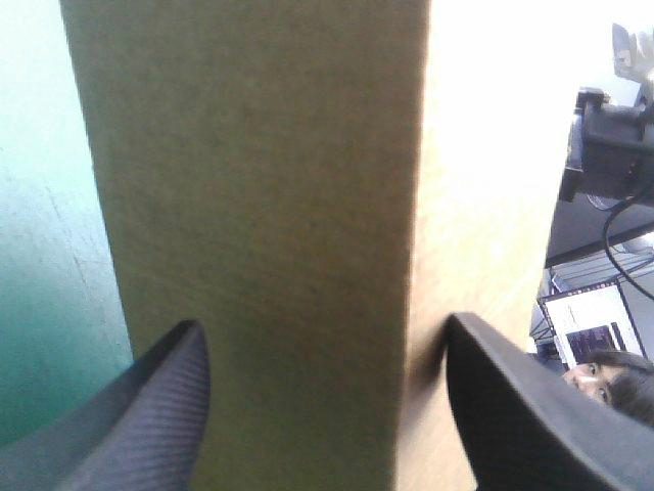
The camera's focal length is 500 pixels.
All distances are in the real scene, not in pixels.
Prompt: Between the spot at (337, 450) and the spot at (254, 62), what's the distance? Tell me briefly.
Response: Looks like 9.0 centimetres.

Prompt: Based on this photo, what's the distance between the spot at (353, 386) and the spot at (69, 100)? Tell me briefly.
Response: Roughly 38.8 centimetres.

Prompt: How far from the camera would you say the spot at (69, 100) is? Tell me briefly.
Response: Somewhere near 40.9 centimetres.

Prompt: I want the one farther from the camera, the spot at (289, 144) or the spot at (211, 257). Answer in a sentence.
Response: The spot at (211, 257) is further.

Prompt: Where along the depth axis is the spot at (254, 62), counting from the camera? Tell me briefly.
Response: Looks like 10.0 centimetres.

Prompt: What's the z-distance of the spot at (353, 386) from the camera? Answer in a sentence.
Response: I'd say 11.1 centimetres.

